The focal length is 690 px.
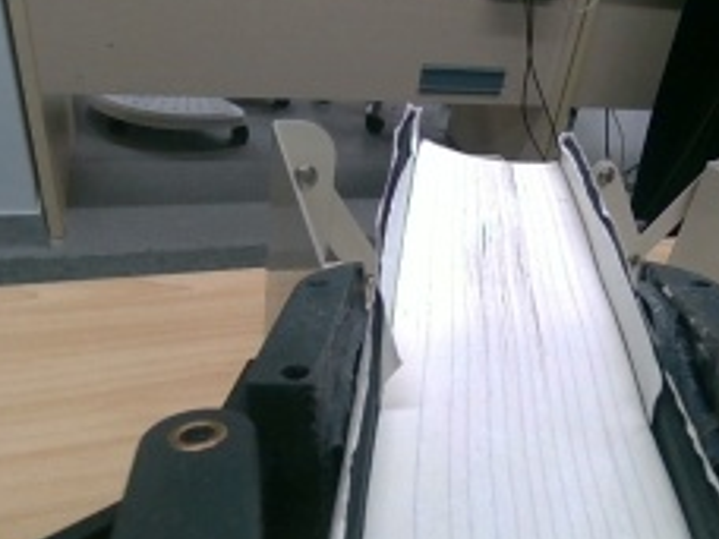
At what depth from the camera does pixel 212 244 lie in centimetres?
163.6

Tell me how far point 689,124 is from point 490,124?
65.4cm

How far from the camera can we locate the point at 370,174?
202.4cm

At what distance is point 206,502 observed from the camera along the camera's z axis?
62mm

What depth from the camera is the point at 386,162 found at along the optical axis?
82.87 inches

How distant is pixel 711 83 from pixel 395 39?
0.687 meters

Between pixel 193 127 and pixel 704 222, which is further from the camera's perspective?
pixel 193 127

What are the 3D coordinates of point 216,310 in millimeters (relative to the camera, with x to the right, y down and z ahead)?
(-87, 25, 430)

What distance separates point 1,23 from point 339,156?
3.250ft

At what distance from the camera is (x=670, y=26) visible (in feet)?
5.490

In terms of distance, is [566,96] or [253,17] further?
[566,96]

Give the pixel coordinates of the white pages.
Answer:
(518,376)

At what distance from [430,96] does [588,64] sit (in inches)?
16.50

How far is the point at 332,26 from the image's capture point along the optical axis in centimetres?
148.4

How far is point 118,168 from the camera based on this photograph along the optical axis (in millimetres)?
1897

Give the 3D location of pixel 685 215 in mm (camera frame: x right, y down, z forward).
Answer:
(161, -27, 323)

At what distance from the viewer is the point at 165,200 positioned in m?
1.778

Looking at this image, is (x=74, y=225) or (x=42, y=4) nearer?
(x=42, y=4)
